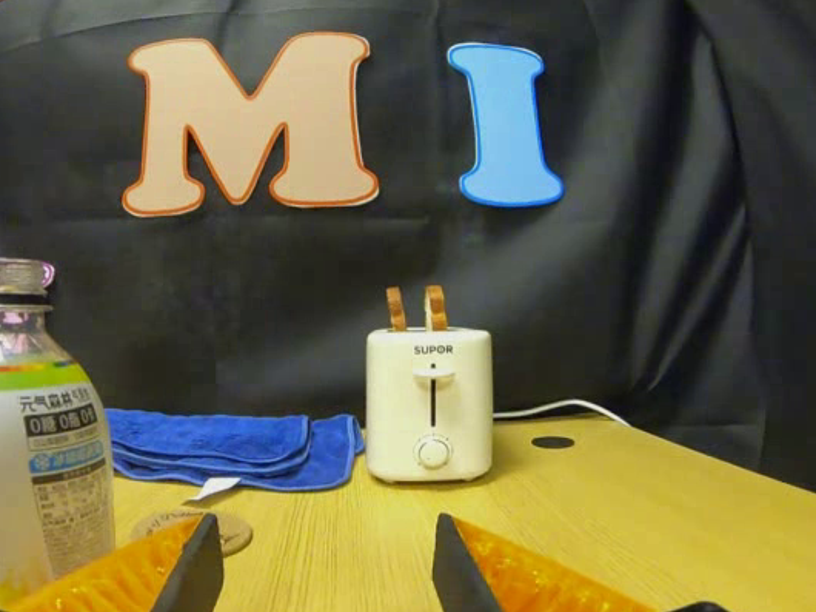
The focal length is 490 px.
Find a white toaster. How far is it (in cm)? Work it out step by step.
Position in the image: (431, 392)
Edges: (367, 404), (491, 404)
Size in the image = 491 - 367 = 124 px
Real size ~ 12.3 cm
Depth = focal length * real size / size in the image = 490 * 12.3 / 124 = 48.6 cm
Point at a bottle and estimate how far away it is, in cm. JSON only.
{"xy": [20, 446], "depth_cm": 11.5}
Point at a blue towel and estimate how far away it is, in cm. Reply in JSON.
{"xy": [334, 446], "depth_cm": 59.0}
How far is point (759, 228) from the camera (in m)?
0.777
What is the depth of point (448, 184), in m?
0.775
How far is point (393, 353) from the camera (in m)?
0.470
